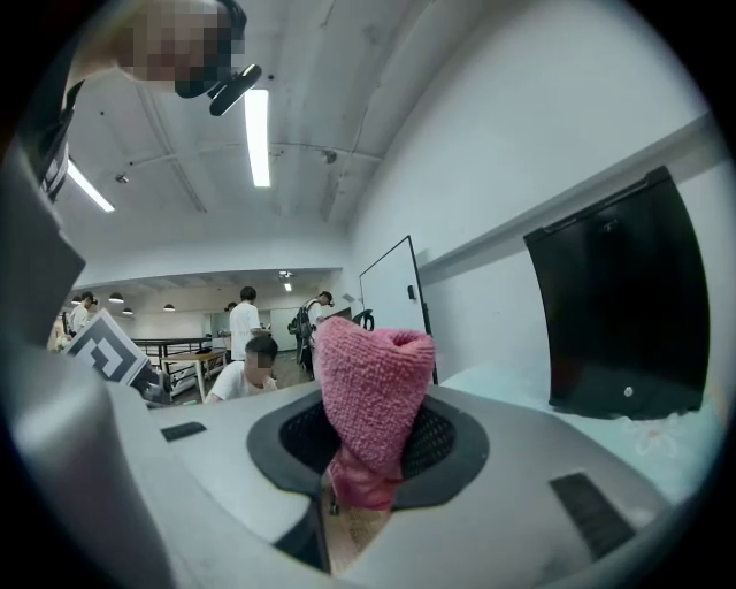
Query: Estimate depth: the spot at pixel (383, 132). Use m. A rough figure will do. Tell me briefly.
Result: The spot at pixel (383, 132) sits 1.6 m from the camera.
Query: Estimate the real-world distance between the cloth located at (374, 396) and the spot at pixel (383, 132). Use m. A rough figure will do. Use a full sentence.
Result: Taking depth into account, the cloth located at (374, 396) and the spot at pixel (383, 132) are 2.4 m apart.
Query: Give the 3D distance separating the spot at pixel (367, 353) and the spot at pixel (326, 283). Use m. A rough figure will do. Use a full sentence.
Result: The straight-line distance between the spot at pixel (367, 353) and the spot at pixel (326, 283) is 4.5 m.
Query: Relative to the camera, is the spot at pixel (374, 224) nearer than the cloth located at (374, 396)? Answer yes or no.
Result: no
Query: The spot at pixel (467, 212) or the spot at pixel (299, 173): which one is farther away from the camera? Use a full sentence.
Result: Ranking the spot at pixel (467, 212) and the spot at pixel (299, 173) by depth, the farther comes out as the spot at pixel (299, 173).
Query: the spot at pixel (326, 283) vs the spot at pixel (367, 353), which is further away
Use a full sentence.
Result: Looking at the spot at pixel (326, 283) and the spot at pixel (367, 353), the one further back is the spot at pixel (326, 283).
Query: Please tell me the depth of the spot at pixel (278, 283) as seen from the camera. Use m. A rough figure will do. Use a full sentence.
Result: The spot at pixel (278, 283) has a depth from the camera of 4.6 m.
Query: How far does the spot at pixel (374, 224) sit from the spot at pixel (299, 173)? Use m. A rough figure will do. Use a full sentence.
Result: The spot at pixel (299, 173) and the spot at pixel (374, 224) are 1.4 m apart.
